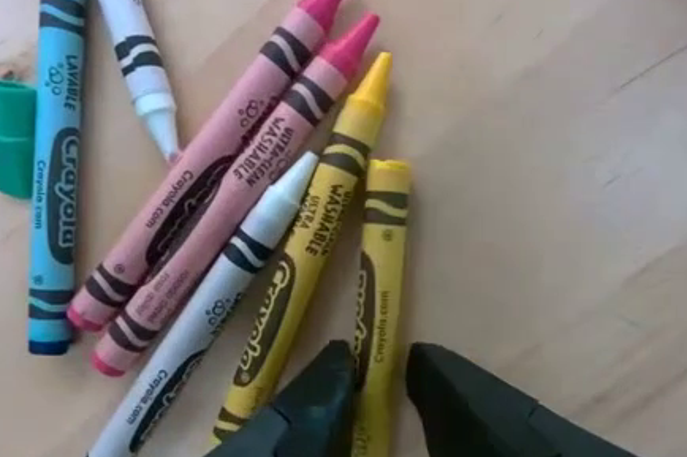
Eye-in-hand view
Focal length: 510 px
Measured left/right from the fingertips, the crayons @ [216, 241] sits 3.6 cm left.
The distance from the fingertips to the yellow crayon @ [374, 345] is 1.5 cm.
